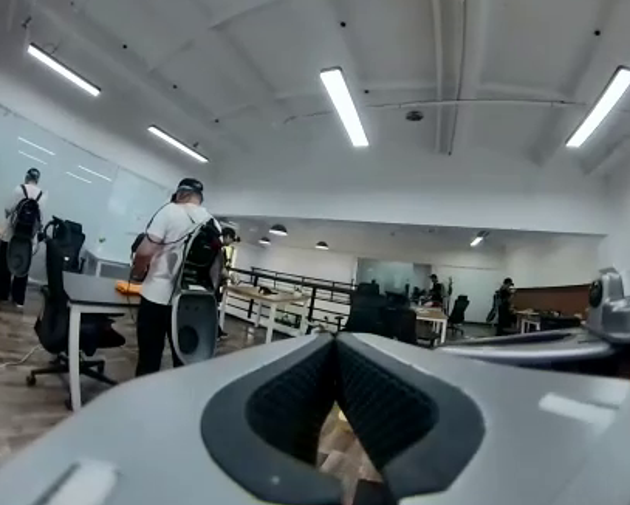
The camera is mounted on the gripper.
- How much further from the camera does the surface at [149, 151] appear to be than the surface at [458, 79]? Answer in a sentence.
- The surface at [149, 151] sits deeper in the scene than the surface at [458, 79], by 2.17 m.
- Of the two, the surface at [316, 33] and the surface at [248, 200], which is closest to the camera? Answer in a sentence.
- Of the surface at [316, 33] and the surface at [248, 200], nearest the camera position is the surface at [316, 33].
- Say which is nearer to the lens: the surface at [119, 214] or the surface at [386, 48]. Answer in a sentence.
- Comparing how far the surface at [119, 214] and the surface at [386, 48] are from the camera, the nearer is the surface at [386, 48].
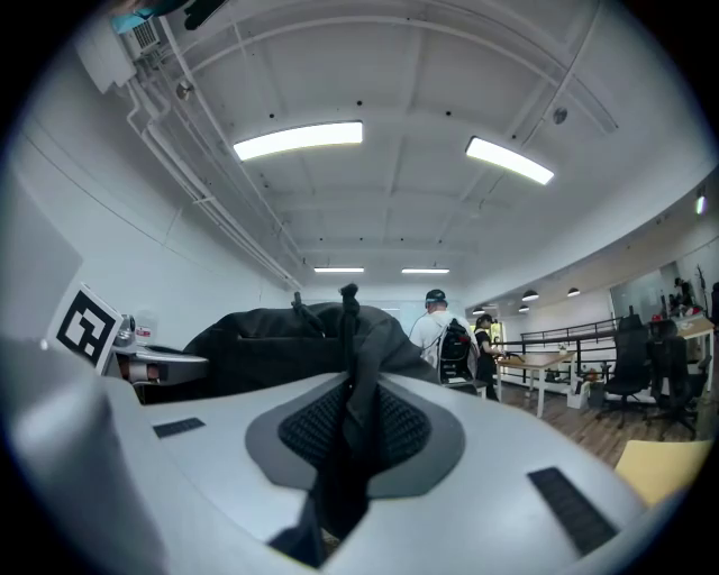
- How much further from the camera does the surface at [479, 273] appear to be than the surface at [258, 229]? Answer in a sentence.
- The surface at [479, 273] sits deeper in the scene than the surface at [258, 229], by 1.04 m.
- Of the two, the surface at [325, 188] and the surface at [327, 259], which is closest to the camera? Answer in a sentence.
- Of the surface at [325, 188] and the surface at [327, 259], nearest the camera position is the surface at [325, 188].
- Say which is nearer to the lens: the surface at [415, 203] or the surface at [417, 281]. Answer in a sentence.
- Comparing how far the surface at [415, 203] and the surface at [417, 281] are from the camera, the nearer is the surface at [415, 203].
